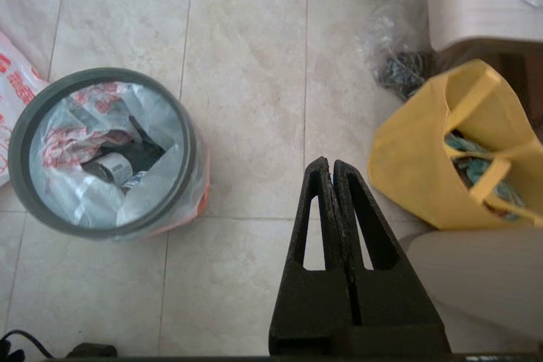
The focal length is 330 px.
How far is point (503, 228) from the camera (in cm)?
46.3
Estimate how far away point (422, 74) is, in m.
0.769
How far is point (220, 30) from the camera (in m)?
0.815
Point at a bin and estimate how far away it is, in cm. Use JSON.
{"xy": [28, 126], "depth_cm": 47.1}
